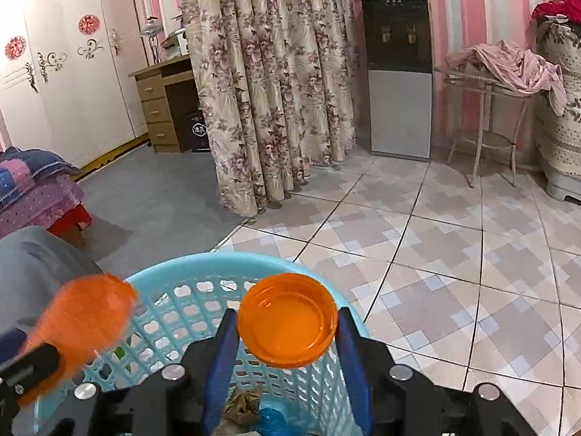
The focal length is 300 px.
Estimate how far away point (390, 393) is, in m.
0.070
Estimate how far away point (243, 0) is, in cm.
79.5
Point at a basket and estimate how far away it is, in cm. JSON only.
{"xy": [166, 277], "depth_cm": 26.3}
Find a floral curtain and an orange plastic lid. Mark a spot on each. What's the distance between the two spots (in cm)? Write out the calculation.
Floral curtain: pixel (269, 85), depth ≈ 103.2 cm
Orange plastic lid: pixel (287, 318), depth ≈ 12.5 cm
Difference in the image plane ≈ 59.8 cm
Depth difference = 103.2 - 12.5 = 90.7 cm
Straight-line distance = √(difference in the image plane² + depth difference²) = √(59.8² + 90.7²) = 108.6 cm
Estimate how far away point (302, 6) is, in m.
1.013
